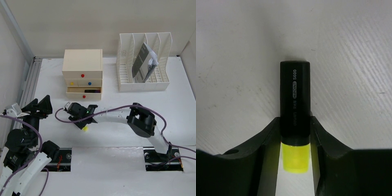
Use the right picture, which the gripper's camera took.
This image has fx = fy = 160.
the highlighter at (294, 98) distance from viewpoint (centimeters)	12.9
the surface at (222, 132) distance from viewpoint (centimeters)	16.4
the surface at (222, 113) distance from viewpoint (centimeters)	15.6
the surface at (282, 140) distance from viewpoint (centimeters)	14.2
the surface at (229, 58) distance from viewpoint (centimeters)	13.7
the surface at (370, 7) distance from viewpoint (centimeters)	11.5
